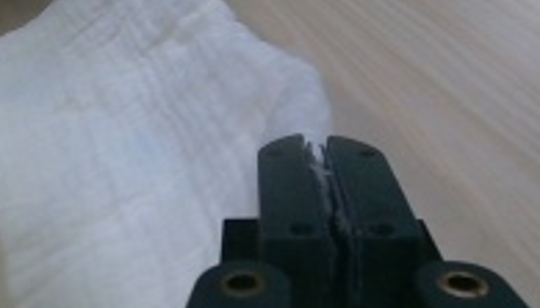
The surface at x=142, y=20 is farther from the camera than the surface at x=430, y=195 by 62 mm.
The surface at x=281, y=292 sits 68 mm from the camera.
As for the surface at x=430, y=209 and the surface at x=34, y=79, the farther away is the surface at x=34, y=79.
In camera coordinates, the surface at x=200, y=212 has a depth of 216 mm.
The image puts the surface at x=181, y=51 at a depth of 264 mm.
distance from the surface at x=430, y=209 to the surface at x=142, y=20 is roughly 156 mm
